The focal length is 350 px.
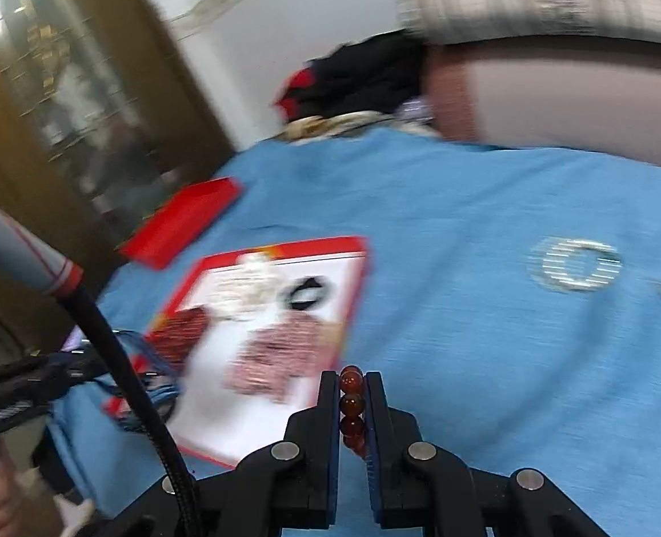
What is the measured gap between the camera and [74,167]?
82.0 cm

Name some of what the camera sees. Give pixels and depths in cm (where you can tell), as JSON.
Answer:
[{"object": "blue cloth", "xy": [495, 382], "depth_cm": 23.0}, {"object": "silver bangle", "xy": [577, 265]}, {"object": "tray", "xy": [352, 262], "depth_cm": 39.1}, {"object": "red bead bracelet", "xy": [352, 408]}]

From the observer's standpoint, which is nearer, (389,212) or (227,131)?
(389,212)

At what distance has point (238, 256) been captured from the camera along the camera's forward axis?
0.47 meters

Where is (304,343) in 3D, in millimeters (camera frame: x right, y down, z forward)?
(-22, 63, 292)

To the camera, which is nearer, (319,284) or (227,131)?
(319,284)

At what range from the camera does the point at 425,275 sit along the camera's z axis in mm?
339

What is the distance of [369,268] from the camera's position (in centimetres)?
38.0

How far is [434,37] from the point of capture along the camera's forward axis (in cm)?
45.7

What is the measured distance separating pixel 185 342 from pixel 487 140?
53.7cm

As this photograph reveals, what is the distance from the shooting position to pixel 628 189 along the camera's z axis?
30.4cm

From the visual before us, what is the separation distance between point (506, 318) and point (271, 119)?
1.12 meters

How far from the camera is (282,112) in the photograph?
0.94 meters

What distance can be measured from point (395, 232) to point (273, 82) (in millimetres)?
881

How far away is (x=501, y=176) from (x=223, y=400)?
431mm

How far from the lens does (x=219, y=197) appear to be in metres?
0.65

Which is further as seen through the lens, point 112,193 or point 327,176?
point 112,193

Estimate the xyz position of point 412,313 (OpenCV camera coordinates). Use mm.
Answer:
(74, 41, 310)
